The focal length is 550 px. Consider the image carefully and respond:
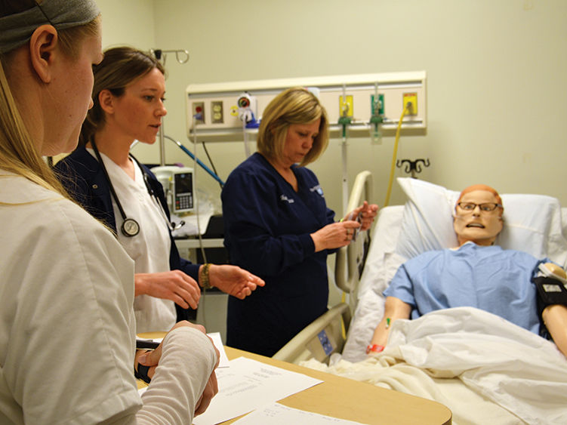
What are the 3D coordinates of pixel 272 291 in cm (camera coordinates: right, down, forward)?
(-5, 32, 222)

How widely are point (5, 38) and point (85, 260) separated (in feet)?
0.93

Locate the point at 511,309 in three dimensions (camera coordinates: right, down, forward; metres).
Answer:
(0.95, 0.41, 2.35)

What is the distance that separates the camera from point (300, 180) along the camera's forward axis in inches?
95.6

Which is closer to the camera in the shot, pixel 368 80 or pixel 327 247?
pixel 327 247

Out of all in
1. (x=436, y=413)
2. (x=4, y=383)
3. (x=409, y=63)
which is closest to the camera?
(x=4, y=383)

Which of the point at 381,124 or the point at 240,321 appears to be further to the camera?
the point at 381,124

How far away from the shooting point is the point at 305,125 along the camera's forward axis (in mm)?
2310

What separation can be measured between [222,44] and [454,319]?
2607mm

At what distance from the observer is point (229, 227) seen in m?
2.18

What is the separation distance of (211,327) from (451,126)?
2.01m

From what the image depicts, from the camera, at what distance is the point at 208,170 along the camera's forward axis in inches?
129

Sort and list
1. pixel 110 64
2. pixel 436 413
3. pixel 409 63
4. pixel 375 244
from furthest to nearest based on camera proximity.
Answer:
pixel 409 63, pixel 375 244, pixel 110 64, pixel 436 413

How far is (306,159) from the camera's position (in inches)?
100

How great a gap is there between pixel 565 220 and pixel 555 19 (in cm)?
130

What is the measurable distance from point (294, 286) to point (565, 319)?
1069mm

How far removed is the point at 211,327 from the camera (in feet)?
10.9

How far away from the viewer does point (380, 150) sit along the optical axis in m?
3.76

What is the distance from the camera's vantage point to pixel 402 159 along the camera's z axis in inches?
146

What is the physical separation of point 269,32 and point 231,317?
2.29 meters

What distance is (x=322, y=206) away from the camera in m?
2.50

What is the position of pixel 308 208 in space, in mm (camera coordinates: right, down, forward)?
(107, -16, 2393)

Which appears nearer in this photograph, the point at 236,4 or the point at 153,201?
the point at 153,201
